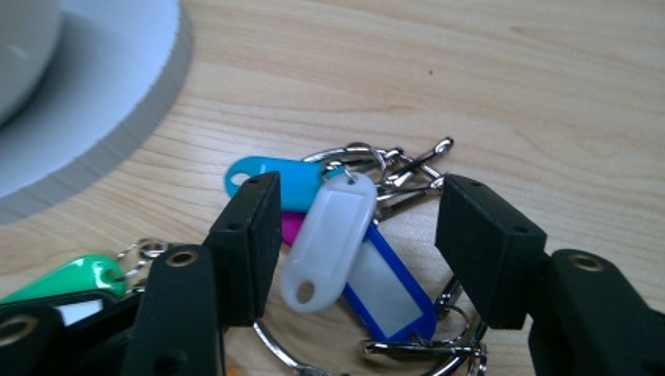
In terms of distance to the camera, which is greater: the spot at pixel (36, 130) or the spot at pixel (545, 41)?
The spot at pixel (545, 41).
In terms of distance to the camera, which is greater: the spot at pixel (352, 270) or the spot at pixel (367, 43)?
The spot at pixel (367, 43).
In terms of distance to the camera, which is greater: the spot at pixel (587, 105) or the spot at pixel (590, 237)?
The spot at pixel (587, 105).
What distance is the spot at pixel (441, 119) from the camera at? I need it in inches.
~6 in.
